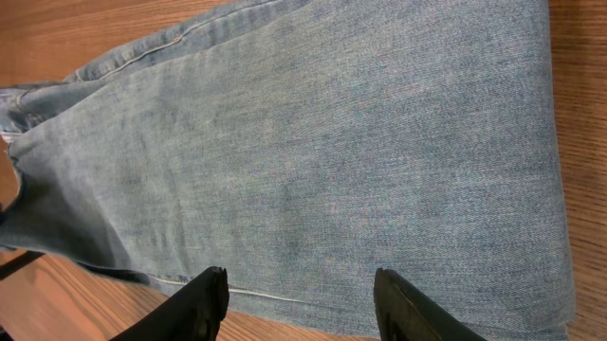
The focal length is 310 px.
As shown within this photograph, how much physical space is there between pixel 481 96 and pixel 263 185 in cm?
14.3

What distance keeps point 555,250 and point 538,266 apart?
0.01 metres

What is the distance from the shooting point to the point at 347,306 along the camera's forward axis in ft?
0.64

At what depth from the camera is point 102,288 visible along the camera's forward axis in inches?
14.52

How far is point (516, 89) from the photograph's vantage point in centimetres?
14.3

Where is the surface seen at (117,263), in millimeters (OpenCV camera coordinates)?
(-193, 100, 322)

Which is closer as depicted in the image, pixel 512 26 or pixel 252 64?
pixel 512 26

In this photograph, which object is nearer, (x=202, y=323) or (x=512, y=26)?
(x=202, y=323)

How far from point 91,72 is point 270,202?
263 millimetres

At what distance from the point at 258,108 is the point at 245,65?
0.118 ft

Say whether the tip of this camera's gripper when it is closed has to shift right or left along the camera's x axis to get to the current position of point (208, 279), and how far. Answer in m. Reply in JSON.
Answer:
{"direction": "left", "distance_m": 0.024}

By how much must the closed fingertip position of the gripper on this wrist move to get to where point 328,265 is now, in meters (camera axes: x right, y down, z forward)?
(0.018, 0.028, 0.104)

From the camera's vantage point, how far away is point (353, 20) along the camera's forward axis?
7.35 inches

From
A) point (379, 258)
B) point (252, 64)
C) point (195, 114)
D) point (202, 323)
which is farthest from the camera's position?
point (195, 114)

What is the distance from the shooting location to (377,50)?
176mm

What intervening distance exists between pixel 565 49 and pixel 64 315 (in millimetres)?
594

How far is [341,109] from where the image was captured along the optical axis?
18.6 centimetres

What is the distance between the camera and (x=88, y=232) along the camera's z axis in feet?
1.06

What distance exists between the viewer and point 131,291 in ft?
1.11

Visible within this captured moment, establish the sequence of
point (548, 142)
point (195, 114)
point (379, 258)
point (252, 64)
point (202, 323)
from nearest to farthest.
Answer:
point (202, 323), point (548, 142), point (379, 258), point (252, 64), point (195, 114)

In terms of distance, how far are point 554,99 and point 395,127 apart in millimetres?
76

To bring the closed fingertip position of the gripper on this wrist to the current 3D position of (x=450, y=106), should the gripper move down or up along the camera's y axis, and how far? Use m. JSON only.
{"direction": "up", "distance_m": 0.067}

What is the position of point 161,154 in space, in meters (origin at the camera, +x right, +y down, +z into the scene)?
(-0.124, -0.013, 0.273)

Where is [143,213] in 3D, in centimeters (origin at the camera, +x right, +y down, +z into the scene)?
(-15.3, 4.3, 29.8)

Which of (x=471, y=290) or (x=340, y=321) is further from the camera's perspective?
(x=340, y=321)

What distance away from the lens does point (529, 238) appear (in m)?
0.15

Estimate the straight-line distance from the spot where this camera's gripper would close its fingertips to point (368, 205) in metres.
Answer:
0.10
